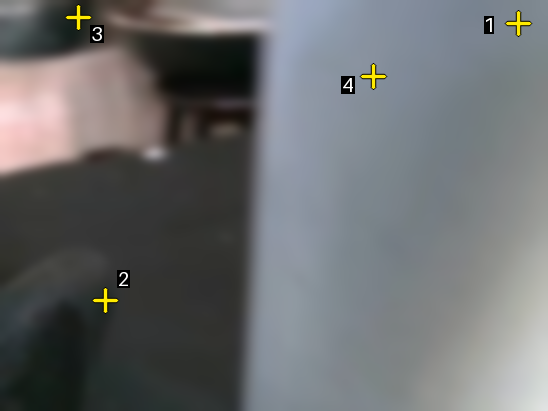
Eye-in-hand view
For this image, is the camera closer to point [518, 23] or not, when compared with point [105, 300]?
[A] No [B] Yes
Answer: [B]
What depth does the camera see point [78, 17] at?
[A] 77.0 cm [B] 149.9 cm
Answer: [A]
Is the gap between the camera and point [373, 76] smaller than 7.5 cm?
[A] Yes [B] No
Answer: [A]
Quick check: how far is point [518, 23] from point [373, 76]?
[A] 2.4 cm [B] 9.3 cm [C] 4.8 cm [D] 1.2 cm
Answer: [D]
